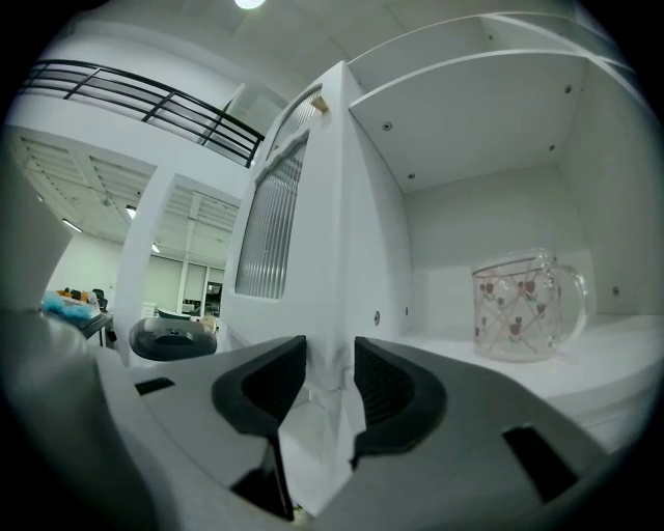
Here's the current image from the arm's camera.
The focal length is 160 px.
- How far would I have to move to get from pixel column 230, row 347 to pixel column 371, row 133 in a straight line (cm)? Just the number.
= 44.8
- Compute the depth of pixel column 230, row 347 in camera coordinates. Answer in cm. Just the number.
= 24.3
- Estimate the camera's range to pixel column 342, row 304. Answer in cm. Just the number.
= 10.8
- What's the camera's distance to pixel column 308, row 135 (cm)? Just the number.
= 20.2
- Please tell me the depth of pixel column 452, row 316 as seen from the camera. Answer in cm. Just the number.
= 23.2
- What's the distance to pixel column 371, row 133 from the camera position (cm)? Just the number.
= 20.4
- Please tell me the depth of pixel column 247, row 238 as seen from the camera. Answer in cm. Just the number.
= 27.0
- what depth is pixel column 254, row 238 at
Answer in cm. Just the number.
= 24.6
